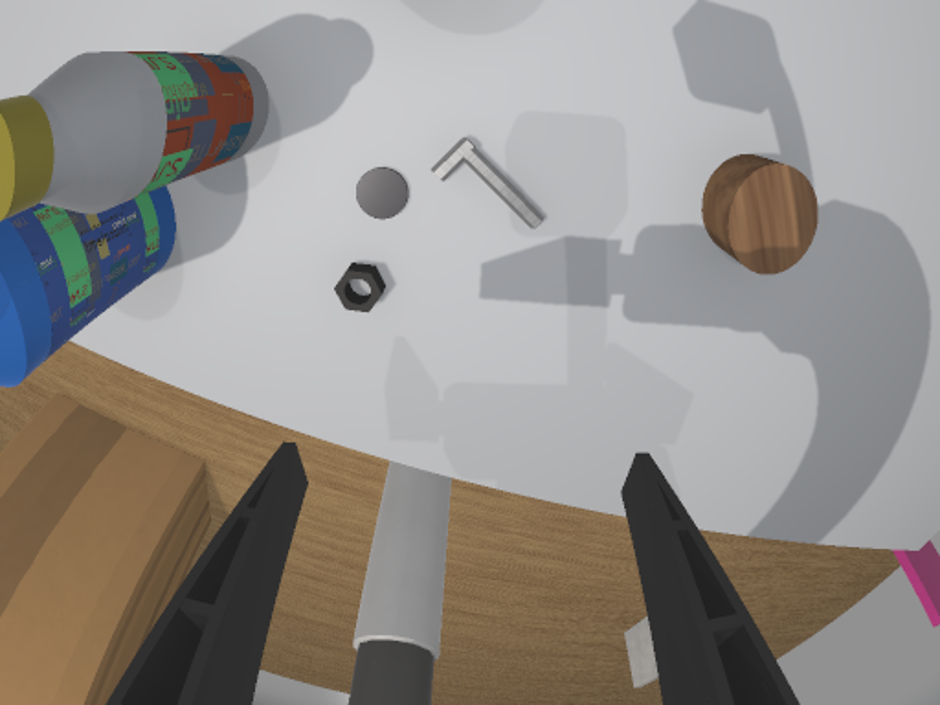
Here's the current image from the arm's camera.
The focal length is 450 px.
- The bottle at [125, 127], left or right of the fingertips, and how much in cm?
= 8.9 to the left
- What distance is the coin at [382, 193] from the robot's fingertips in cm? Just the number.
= 12.3
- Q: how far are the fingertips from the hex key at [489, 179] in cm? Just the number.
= 11.6
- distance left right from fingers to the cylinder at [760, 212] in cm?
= 12.0 to the right
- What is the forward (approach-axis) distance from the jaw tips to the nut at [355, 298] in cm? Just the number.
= 10.2
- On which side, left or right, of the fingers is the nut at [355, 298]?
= left
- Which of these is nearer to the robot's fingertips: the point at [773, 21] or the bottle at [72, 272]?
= bottle at [72, 272]
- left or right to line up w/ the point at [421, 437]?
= left
